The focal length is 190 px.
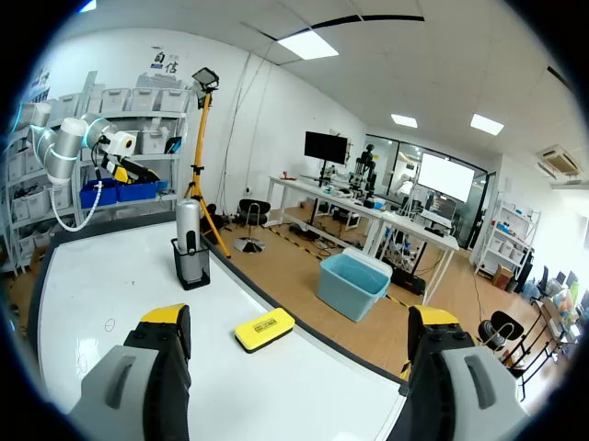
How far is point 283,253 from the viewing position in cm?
221.1

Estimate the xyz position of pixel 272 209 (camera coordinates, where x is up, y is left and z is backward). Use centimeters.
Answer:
(29.5, 48.7, -355.8)

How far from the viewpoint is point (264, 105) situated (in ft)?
8.55

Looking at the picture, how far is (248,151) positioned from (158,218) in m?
2.38

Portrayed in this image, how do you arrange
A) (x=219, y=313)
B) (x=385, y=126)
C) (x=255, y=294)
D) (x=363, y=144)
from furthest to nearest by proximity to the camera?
1. (x=363, y=144)
2. (x=385, y=126)
3. (x=255, y=294)
4. (x=219, y=313)

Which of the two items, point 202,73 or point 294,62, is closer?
point 202,73

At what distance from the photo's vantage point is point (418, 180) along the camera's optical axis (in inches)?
69.09

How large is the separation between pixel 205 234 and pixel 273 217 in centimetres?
138.3

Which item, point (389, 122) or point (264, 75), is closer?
point (264, 75)

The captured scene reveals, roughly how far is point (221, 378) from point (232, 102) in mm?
2909

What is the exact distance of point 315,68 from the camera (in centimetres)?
240.3

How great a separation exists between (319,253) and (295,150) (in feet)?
6.95

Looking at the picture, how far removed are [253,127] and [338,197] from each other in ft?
5.75

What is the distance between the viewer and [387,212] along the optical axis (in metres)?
1.90

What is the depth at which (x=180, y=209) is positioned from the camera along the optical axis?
321 millimetres

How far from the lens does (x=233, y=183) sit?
2767 mm

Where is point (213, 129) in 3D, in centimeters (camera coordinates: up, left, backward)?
(128.5, 114.1, -219.0)

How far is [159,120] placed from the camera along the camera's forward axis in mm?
1264

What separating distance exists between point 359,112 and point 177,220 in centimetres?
515.9

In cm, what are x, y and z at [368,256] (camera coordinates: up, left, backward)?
(-30.8, -67.0, -177.8)

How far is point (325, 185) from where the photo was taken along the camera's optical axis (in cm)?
272.0

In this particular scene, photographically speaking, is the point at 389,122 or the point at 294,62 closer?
the point at 294,62

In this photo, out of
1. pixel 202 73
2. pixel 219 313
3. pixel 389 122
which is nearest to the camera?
pixel 219 313
